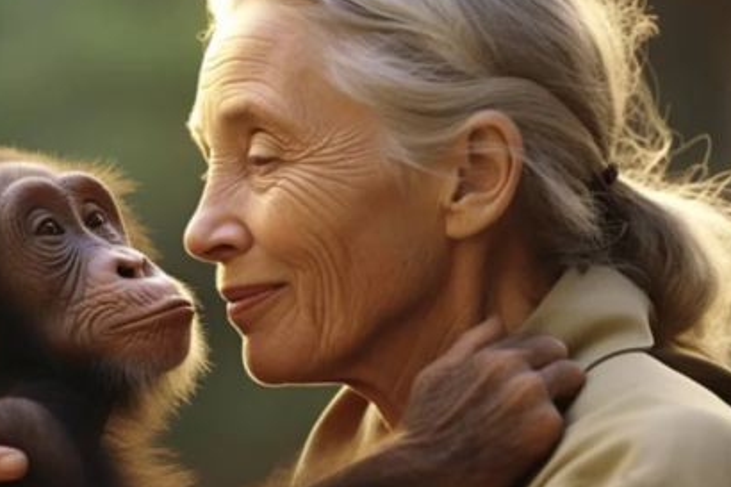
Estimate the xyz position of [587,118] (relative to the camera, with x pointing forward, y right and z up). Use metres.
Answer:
(2.77, 0.36, 0.20)

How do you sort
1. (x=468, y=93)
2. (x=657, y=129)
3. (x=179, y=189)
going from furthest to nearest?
(x=179, y=189)
(x=657, y=129)
(x=468, y=93)

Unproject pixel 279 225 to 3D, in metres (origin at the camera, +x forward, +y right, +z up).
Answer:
(2.68, -0.14, 0.03)

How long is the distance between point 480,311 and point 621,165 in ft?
1.59

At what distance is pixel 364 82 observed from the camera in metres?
2.65

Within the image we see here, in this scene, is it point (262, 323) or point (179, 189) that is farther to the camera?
point (179, 189)

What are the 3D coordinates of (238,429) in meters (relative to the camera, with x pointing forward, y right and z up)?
(10.30, -0.77, -1.12)

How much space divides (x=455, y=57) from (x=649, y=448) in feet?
2.49

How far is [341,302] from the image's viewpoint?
2685 mm

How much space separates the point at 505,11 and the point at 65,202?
939 millimetres

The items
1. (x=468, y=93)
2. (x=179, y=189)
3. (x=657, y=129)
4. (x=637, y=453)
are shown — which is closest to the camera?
(x=637, y=453)

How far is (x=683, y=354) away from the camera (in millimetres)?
2687

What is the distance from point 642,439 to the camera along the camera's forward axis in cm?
221

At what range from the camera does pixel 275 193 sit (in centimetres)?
270

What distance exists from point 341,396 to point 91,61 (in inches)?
300

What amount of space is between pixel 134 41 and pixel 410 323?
7.93 m

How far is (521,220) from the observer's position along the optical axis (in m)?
2.74

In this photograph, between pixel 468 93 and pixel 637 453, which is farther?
pixel 468 93

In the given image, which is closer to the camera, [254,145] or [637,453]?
[637,453]

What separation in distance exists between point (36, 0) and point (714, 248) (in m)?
8.43

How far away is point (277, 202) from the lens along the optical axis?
8.83ft

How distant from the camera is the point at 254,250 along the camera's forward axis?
2.71 m

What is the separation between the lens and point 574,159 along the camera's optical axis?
9.00 feet
